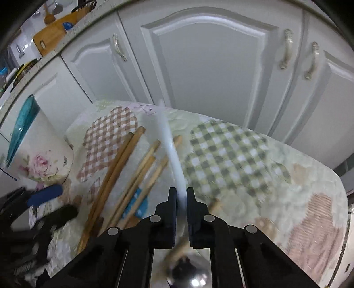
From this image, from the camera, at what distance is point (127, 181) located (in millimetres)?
149

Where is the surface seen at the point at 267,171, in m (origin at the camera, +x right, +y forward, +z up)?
(0.092, 0.119, -0.015)

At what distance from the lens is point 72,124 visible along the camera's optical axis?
25.5cm

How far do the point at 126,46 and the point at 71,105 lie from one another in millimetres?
478

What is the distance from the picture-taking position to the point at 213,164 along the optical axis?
137 millimetres

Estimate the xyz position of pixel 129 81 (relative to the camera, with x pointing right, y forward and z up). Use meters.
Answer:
(-0.181, 0.428, 0.278)

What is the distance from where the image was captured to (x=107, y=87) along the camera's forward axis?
0.489m

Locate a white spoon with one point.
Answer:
(170, 141)

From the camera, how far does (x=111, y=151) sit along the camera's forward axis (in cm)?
17.7

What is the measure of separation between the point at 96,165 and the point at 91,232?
95 millimetres

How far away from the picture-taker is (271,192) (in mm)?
109

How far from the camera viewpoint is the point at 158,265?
9.9 cm

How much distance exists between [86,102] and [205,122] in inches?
29.83

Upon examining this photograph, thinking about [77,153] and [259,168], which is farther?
[77,153]

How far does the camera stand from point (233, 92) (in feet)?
1.080

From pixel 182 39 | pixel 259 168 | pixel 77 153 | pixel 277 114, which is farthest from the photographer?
pixel 277 114

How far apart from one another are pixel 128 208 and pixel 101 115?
0.631ft

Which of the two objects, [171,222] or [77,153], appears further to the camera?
[77,153]
